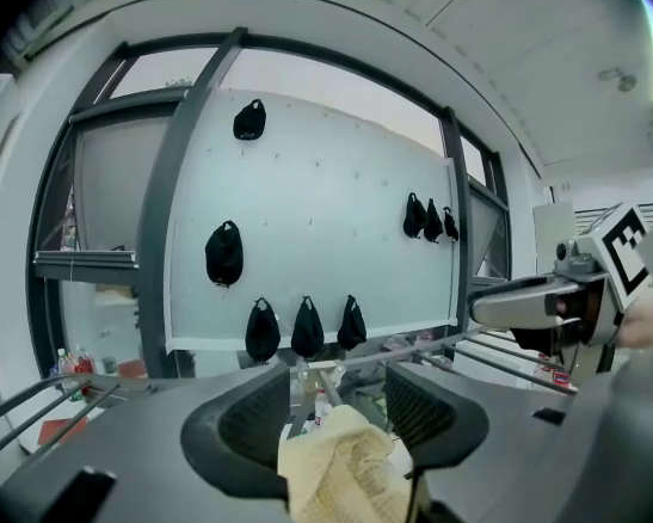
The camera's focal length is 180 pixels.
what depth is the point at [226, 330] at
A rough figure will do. About 67cm from the camera.
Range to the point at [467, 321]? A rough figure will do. It's about 100cm away.
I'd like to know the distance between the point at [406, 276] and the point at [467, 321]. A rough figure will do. Looks like 61cm.
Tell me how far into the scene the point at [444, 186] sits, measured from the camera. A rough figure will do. It's roughly 111cm from the lens.
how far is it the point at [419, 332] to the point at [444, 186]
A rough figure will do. ~107cm
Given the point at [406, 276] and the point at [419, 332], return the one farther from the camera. The point at [419, 332] is more distant.
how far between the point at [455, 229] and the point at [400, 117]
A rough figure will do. About 88cm, straight-line.
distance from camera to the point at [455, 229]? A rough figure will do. I'd say 105cm.
